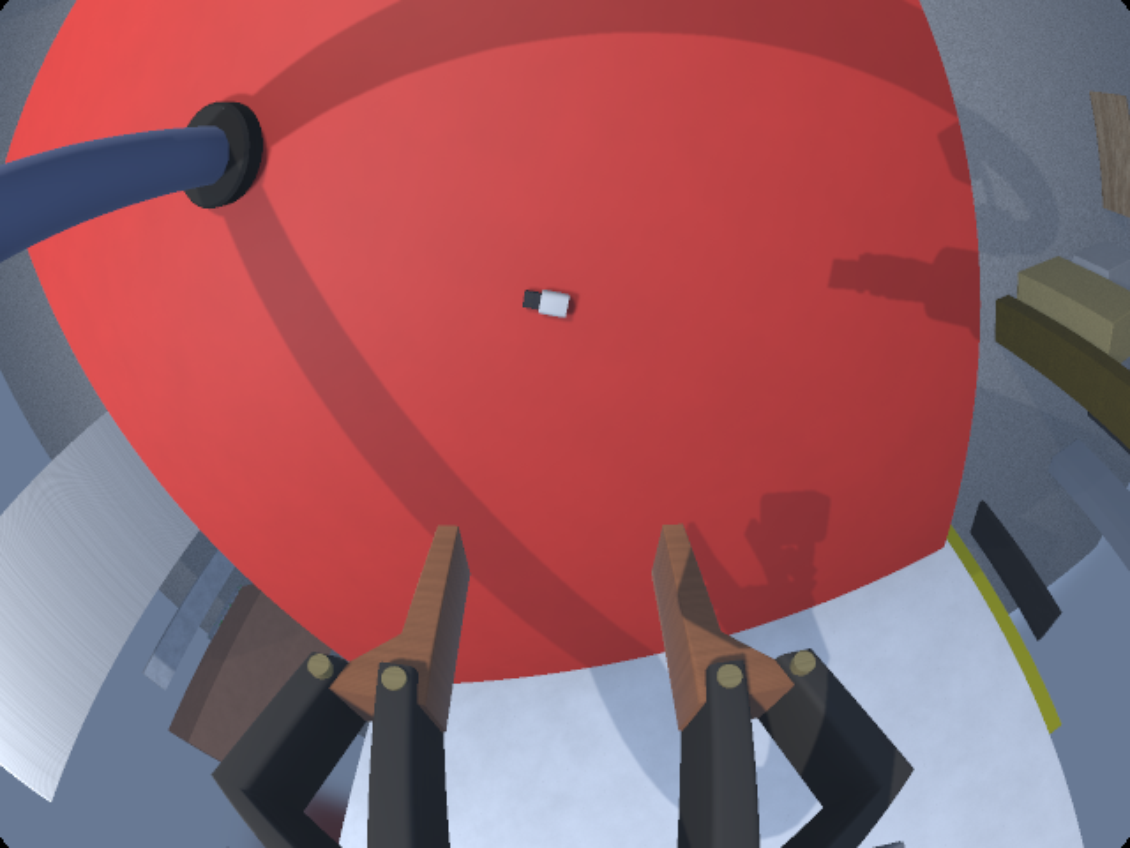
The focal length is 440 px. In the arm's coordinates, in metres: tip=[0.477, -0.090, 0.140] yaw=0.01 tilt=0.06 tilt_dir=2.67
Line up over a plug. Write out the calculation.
Plug: at (546, 302)
Spot straight below the gripper: (575, 290)
Error right in the image ≈ -0.020 m
Error up in the image ≈ -0.007 m
Image right, in the arm's axes = (cos(yaw), sin(yaw)) = (cos(0.01), sin(0.01)) = (1.000, 0.010)
Image up, in the arm's axes = (-sin(yaw), cos(yaw)) = (-0.010, 1.000)
Move = error right × image right + error up × image up = -0.020 × (1.000, 0.010) + (-0.007) × (-0.010, 1.000) = (-0.020, -0.007) m
Target = tip + move = (0.477, -0.090) + (-0.020, -0.007) = (0.457, -0.097) m
Length of the move = √((-0.020)² + (-0.007)²) = 0.021 m
Lined up to begin with (within 0.02 m)? 0.021 ≥ 0.02, so no
